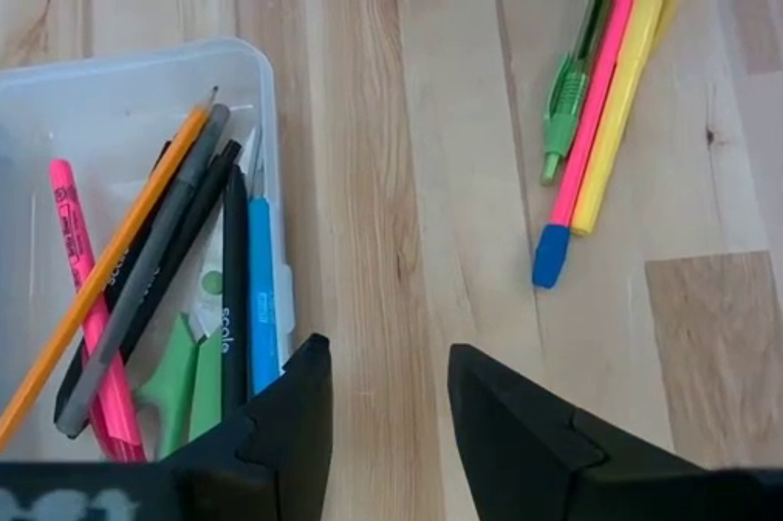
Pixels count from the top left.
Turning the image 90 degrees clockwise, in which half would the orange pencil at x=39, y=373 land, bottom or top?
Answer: top
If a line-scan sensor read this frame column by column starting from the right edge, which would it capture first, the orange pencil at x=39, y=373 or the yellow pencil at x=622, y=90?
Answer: the yellow pencil
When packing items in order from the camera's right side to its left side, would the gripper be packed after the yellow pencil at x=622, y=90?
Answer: yes
